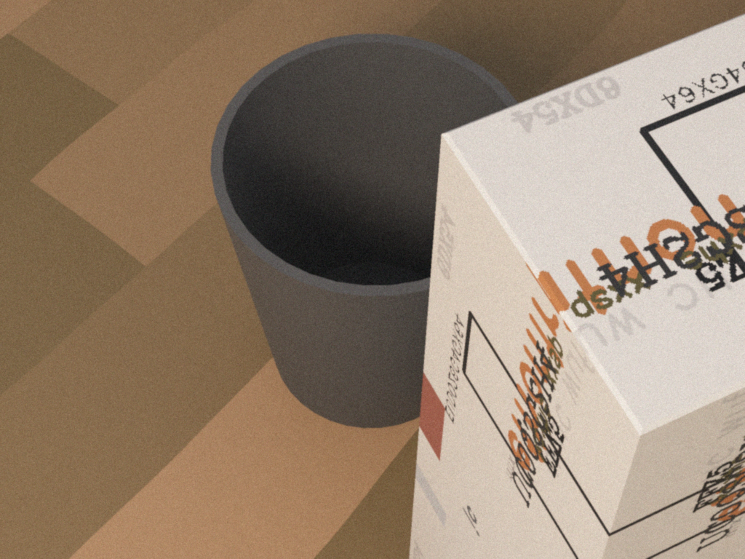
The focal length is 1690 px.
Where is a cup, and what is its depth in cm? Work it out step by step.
Pixel: (345, 210)
Opposite edges: (283, 381), (392, 35)
Size in the image = √((392 − 283)² + (381 − 35)²) = 363 px
Actual size ≈ 10.5 cm
Depth = focal length × actual size ÷ size in the image = 1690 × 10.5 ÷ 363 = 48.9 cm
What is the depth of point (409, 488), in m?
0.477
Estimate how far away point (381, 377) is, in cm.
45.2
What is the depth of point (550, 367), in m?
0.296
